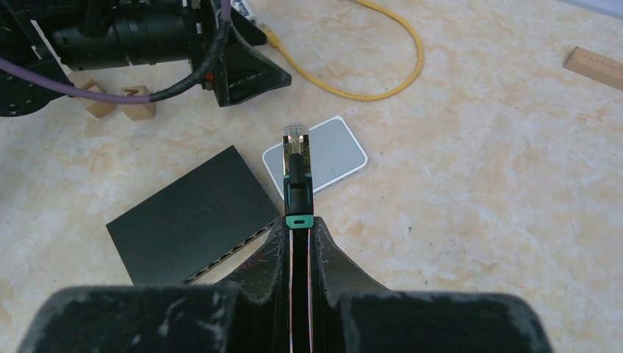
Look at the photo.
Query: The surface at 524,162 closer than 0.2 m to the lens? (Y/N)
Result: N
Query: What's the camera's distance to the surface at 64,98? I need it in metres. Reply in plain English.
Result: In camera coordinates, the surface at 64,98 has a depth of 0.420 m.
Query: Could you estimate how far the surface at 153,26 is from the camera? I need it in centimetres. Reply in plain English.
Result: The surface at 153,26 sits 27.9 cm from the camera.
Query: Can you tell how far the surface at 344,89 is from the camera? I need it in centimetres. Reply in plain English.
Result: The surface at 344,89 appears at a camera distance of 40.8 cm.
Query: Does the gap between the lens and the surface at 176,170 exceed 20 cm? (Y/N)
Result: Y
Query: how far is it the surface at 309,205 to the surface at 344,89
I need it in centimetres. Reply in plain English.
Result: The straight-line distance between the surface at 309,205 and the surface at 344,89 is 31.1 cm.
